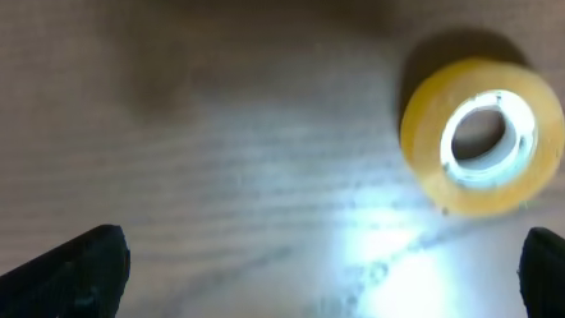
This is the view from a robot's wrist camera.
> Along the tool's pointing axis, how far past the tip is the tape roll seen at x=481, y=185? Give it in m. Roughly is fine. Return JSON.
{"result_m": 0.05}
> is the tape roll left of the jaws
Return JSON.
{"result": false}
